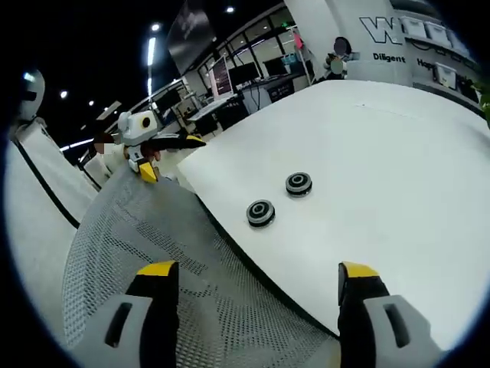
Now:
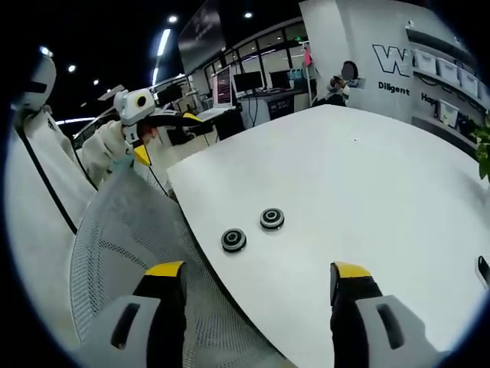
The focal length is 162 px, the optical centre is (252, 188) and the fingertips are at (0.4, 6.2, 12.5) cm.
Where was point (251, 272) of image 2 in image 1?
[285, 244]
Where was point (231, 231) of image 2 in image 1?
[257, 203]
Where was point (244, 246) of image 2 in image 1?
[273, 218]
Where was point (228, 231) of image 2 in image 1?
[253, 203]
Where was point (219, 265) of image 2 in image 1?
[246, 243]
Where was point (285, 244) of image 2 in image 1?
[317, 208]
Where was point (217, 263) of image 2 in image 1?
[243, 241]
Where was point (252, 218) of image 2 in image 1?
[277, 187]
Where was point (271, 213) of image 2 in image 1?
[297, 177]
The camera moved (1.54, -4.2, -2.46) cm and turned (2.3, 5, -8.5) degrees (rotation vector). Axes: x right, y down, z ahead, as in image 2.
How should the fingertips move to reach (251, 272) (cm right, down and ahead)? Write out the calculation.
In image 1: (285, 244)
Lens distortion: too large to triangulate
Estimated depth ~ 22.4 cm
Right of the camera ~ -0.1 cm
Down from the camera ~ 12.8 cm
Offset = (right, down, depth) - fingertips = (-0.1, 12.8, 22.4) - (0.4, 6.2, 12.5) = (-0.5, 6.6, 9.9) cm
Between the fingers? no
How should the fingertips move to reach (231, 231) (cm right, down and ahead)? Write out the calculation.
In image 1: (257, 203)
Lens distortion: too large to triangulate
Estimated depth ~ 27.5 cm
Right of the camera ~ -3.6 cm
Down from the camera ~ 7.6 cm
Offset = (right, down, depth) - fingertips = (-3.6, 7.6, 27.5) - (0.4, 6.2, 12.5) = (-4.0, 1.4, 15.0) cm
Between the fingers? no
